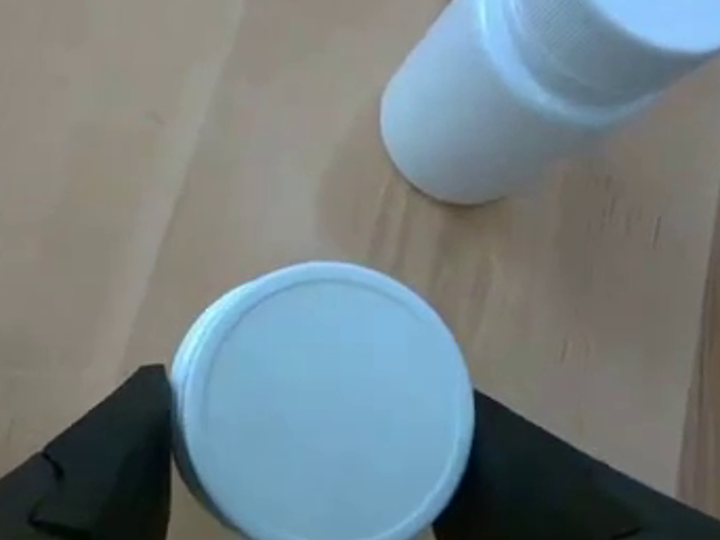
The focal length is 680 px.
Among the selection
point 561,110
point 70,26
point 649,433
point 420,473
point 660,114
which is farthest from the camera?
point 660,114

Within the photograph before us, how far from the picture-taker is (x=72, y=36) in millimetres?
151

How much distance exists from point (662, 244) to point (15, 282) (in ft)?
0.52

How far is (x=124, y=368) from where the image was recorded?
0.458 ft

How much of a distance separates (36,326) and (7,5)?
0.249ft

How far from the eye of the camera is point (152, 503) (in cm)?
7.9

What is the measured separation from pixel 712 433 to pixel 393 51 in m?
0.12

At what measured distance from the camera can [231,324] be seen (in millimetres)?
79

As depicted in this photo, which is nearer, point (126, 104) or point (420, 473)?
point (420, 473)

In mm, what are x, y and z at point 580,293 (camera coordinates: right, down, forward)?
(53, 6, 179)

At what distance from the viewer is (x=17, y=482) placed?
0.06 meters

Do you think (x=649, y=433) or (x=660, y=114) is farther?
(x=660, y=114)

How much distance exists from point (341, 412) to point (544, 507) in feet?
0.08

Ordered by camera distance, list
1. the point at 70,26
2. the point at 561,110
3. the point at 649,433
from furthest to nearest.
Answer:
the point at 649,433 > the point at 70,26 > the point at 561,110

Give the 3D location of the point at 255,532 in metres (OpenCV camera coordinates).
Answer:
(-0.012, 0.030, 0.075)

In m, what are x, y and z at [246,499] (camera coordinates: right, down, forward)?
(-0.013, 0.026, 0.075)

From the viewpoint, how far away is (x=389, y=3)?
18.0 centimetres

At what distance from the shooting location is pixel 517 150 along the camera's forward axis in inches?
5.58

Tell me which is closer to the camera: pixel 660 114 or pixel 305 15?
pixel 305 15

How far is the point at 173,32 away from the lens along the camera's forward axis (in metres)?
0.16

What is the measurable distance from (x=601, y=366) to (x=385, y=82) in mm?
87

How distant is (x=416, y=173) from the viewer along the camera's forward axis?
0.16 meters
